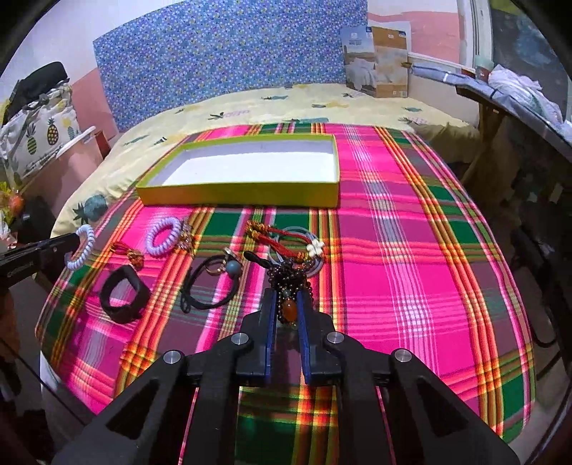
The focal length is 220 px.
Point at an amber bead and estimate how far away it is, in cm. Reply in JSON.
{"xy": [289, 306], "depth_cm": 11.7}
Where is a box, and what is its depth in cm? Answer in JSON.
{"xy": [362, 62], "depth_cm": 102.0}
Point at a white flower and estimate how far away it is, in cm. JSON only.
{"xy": [314, 249], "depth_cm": 18.7}
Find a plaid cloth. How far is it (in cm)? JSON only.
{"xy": [415, 273], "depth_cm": 17.0}
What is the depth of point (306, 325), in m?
0.088
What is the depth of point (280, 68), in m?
1.173
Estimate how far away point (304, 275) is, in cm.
13.6
